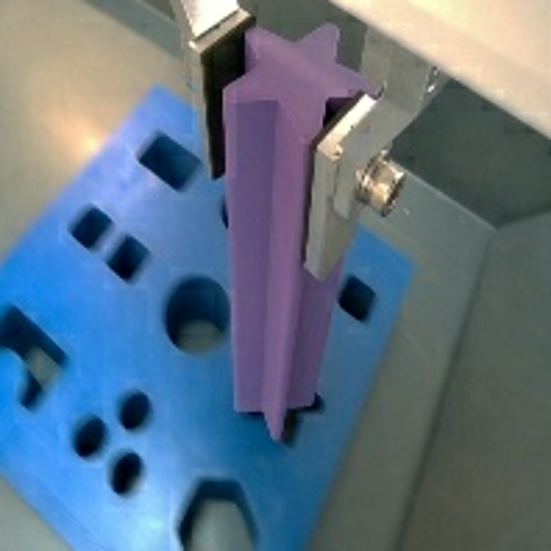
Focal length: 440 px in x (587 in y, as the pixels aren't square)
* **measured depth of point (507, 421):** 27.0 centimeters
* **greater camera distance (point (37, 151), point (79, 474)):** Point (37, 151)
* **point (507, 421) / point (538, 352) distance:** 4.2 centimeters
* **farther from camera (point (502, 293) vs point (148, 288)):** Point (502, 293)
* **nearer to lens (point (538, 352) / point (196, 404)):** Point (196, 404)
* **dist point (79, 474) to point (196, 404):** 6.7 centimeters
